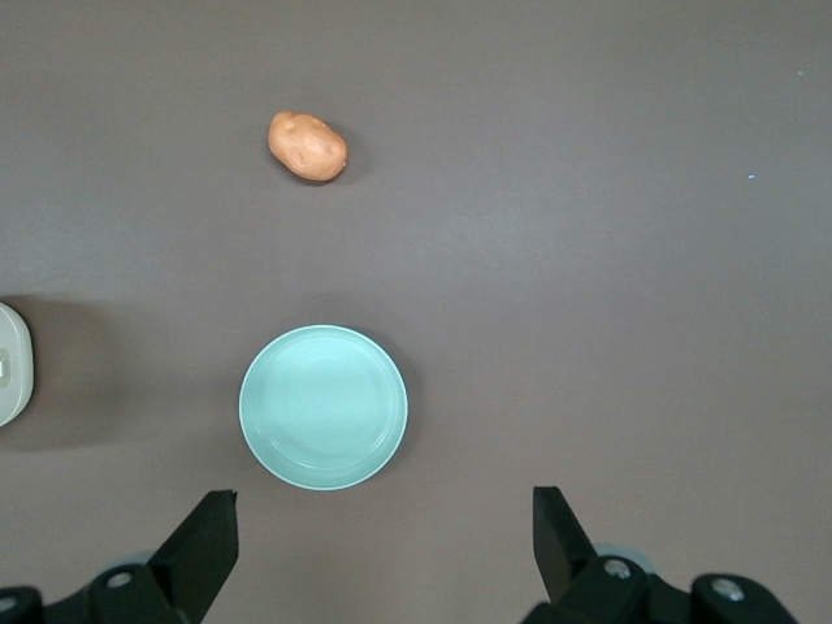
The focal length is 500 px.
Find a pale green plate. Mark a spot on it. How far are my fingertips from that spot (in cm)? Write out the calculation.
Where the fingertips would meet: pixel (390, 485), depth ≈ 15.5 cm
Pale green plate: pixel (323, 407), depth ≈ 61.1 cm
Forward = object depth − fingertip depth = 61.1 − 15.5 = 45.6 cm
Right of the fingertips ≈ -11.1 cm
Down from the fingertips ≈ 6.2 cm
Straight-line distance = √(forward² + right² + down²) = √(45.6² + (-11.1)² + 6.2²) = 47.3 cm
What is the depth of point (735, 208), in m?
0.62
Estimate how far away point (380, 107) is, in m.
0.60
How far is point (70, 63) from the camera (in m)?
0.59
